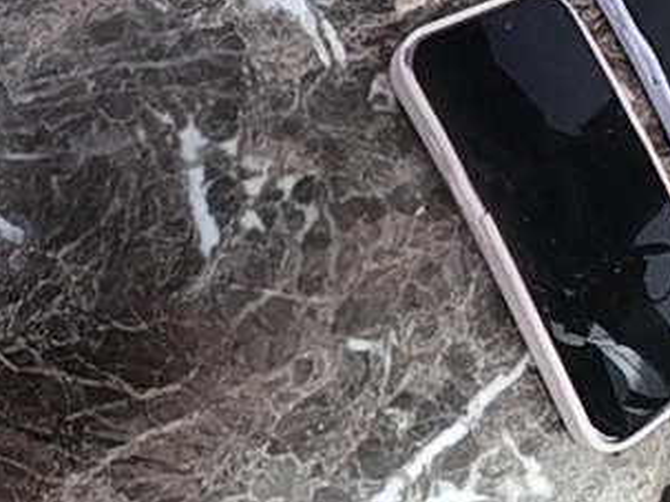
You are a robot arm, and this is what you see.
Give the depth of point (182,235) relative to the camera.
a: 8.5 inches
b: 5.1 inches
a
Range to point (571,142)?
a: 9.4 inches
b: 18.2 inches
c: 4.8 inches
a
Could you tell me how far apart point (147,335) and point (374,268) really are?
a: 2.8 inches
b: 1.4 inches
a
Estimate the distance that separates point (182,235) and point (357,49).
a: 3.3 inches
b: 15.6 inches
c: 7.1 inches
a
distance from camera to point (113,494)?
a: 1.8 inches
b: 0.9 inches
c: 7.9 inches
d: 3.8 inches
c
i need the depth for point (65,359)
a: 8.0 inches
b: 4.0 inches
a
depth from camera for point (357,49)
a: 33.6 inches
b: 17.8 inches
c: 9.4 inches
c
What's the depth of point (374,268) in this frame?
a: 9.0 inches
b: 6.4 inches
a
